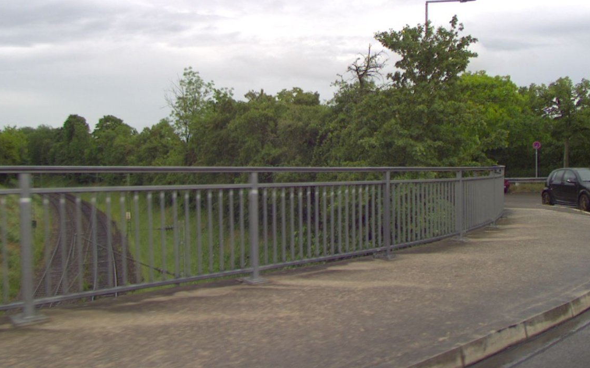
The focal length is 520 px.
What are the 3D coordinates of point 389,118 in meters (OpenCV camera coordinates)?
(2.82, -1.90, 15.80)

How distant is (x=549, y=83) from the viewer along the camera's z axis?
31.8 m

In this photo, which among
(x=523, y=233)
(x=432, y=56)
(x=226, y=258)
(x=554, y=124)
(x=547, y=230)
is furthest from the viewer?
(x=554, y=124)

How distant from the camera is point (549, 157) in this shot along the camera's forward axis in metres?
38.2

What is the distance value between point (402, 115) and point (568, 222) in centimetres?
572

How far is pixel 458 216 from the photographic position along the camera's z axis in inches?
347

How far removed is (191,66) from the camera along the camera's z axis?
5141 centimetres

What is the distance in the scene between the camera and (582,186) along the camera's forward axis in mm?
17657

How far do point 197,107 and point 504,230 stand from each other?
44706 millimetres

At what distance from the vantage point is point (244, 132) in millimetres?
29280

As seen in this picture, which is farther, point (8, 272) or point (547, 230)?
point (8, 272)

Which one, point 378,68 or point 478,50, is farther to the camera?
point 378,68

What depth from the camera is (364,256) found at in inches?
661

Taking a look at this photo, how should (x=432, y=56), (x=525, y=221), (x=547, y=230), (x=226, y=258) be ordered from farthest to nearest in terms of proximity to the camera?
(x=226, y=258) > (x=432, y=56) > (x=525, y=221) > (x=547, y=230)

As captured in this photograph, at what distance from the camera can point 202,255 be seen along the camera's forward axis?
118 feet

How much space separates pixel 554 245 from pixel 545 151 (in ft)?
111

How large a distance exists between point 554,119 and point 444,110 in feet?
75.7

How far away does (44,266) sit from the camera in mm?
44992

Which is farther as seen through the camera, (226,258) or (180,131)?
(180,131)

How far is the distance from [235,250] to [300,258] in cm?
1273

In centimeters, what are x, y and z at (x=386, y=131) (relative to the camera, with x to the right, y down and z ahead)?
(271, -151, 1573)

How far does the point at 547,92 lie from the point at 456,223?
1068 inches

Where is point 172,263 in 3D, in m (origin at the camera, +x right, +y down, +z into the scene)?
(-9.50, 5.91, 39.93)
